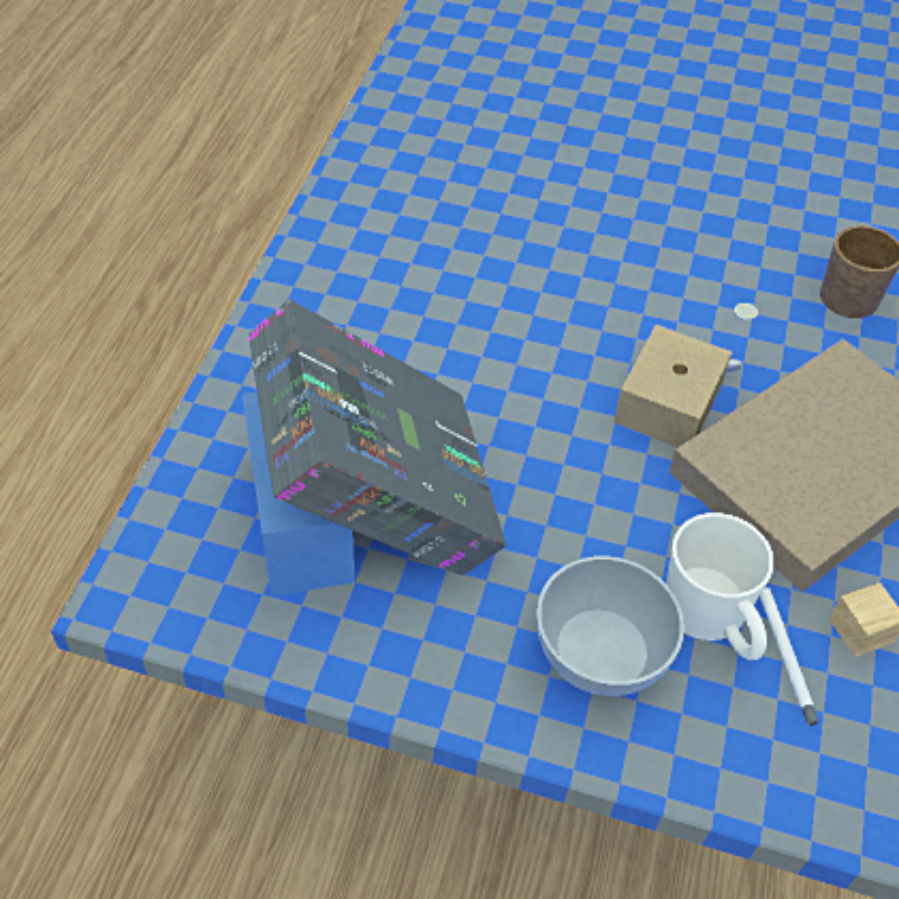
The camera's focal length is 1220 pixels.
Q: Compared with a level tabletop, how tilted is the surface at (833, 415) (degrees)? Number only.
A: 0
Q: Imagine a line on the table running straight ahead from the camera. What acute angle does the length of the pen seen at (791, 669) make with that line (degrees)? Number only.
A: 11
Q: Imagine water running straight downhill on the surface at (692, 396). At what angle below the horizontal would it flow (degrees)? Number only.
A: 1
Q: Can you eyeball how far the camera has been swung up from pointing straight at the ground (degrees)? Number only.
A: 38
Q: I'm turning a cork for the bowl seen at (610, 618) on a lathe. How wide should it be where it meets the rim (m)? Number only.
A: 0.10
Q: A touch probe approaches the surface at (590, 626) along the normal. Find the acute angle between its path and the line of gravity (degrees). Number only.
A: 0
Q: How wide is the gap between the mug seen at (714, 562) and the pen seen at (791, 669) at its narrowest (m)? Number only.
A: 0.01
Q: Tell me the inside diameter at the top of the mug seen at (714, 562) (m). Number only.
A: 0.07
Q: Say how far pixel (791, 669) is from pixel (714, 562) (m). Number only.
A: 0.10
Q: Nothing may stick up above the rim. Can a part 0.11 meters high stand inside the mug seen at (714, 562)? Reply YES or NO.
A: NO.
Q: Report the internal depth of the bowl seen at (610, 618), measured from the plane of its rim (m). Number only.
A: 0.04
